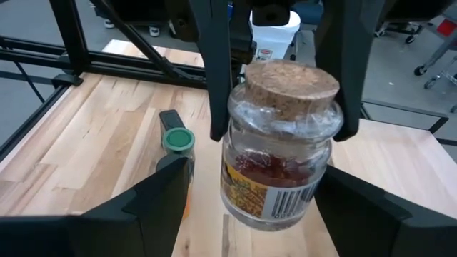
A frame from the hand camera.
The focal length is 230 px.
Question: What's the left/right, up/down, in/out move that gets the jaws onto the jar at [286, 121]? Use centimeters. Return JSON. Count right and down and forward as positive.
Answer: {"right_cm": 0.7, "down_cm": -3.4, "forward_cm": -3.0}

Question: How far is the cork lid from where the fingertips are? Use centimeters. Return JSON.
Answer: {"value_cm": 5.1}

